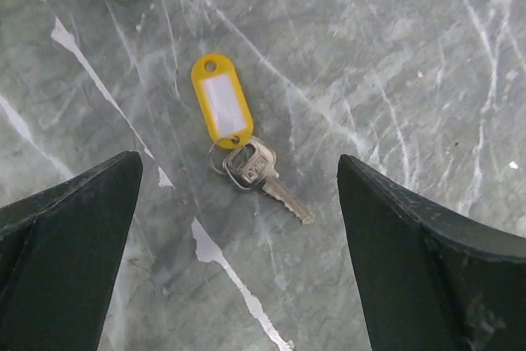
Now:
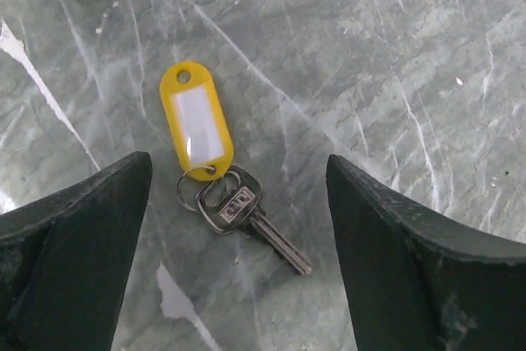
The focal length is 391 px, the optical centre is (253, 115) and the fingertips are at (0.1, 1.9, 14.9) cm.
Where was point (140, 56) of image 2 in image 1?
[174, 49]
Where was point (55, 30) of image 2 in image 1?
[101, 26]
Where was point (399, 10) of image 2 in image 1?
[374, 19]
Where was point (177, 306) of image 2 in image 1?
[209, 252]
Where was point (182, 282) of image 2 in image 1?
[212, 233]
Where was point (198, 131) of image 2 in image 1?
[224, 110]
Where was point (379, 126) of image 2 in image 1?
[362, 108]
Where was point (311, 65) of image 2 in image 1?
[309, 59]
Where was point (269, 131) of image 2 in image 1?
[278, 111]
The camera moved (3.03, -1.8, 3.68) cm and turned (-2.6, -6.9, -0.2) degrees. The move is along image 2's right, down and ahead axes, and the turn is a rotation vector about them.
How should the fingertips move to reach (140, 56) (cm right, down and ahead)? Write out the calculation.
Same point in image 1: (174, 49)
Lens distortion: small
With the camera's turn undone = (174, 49) rotated by (2.6, 6.9, 0.2) degrees = (222, 32)
Disparity in x = 222 - 140 = 82 px
Pixels from centre = 222 - 253 = -31 px
Depth = (focal length × move right - pixels from centre × move ahead) / disparity = (391 × 3.03 - (-31) × 3.68) / 82 = (1184.73 - (-114.08)) / 82 = 1298.81 / 82 = 15.8 cm
Right of the camera = (x - centre x) × depth / focal length = (140 - 253) × 15.8 / 391 = -4.6 cm
Down from the camera = (y - centre y) × depth / focal length = (56 - 115) × 15.8 / 391 = -2.4 cm
Offset = (right, down, depth) - fingertips = (-4.6, -2.4, 15.8) - (0.1, 1.9, 14.9) = (-4.7, -4.3, 0.9) cm
Between the fingers? no
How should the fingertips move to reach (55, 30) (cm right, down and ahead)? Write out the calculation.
Same point in image 1: (101, 26)
Lens distortion: small
With the camera's turn undone = (101, 26) rotated by (2.6, 6.9, 0.2) degrees = (152, 10)
Disparity in x = 152 - 55 = 97 px
Pixels from centre = 152 - 253 = -101 px
Depth = (focal length × move right - pixels from centre × move ahead) / disparity = (391 × 3.03 - (-101) × 3.68) / 97 = (1184.73 - (-371.68)) / 97 = 1556.41 / 97 = 16.0 cm
Right of the camera = (x - centre x) × depth / focal length = (55 - 253) × 16.0 / 391 = -8.1 cm
Down from the camera = (y - centre y) × depth / focal length = (30 - 115) × 16.0 / 391 = -3.5 cm
Offset = (right, down, depth) - fingertips = (-8.1, -3.5, 16.0) - (0.1, 1.9, 14.9) = (-8.2, -5.4, 1.1) cm
Between the fingers? no
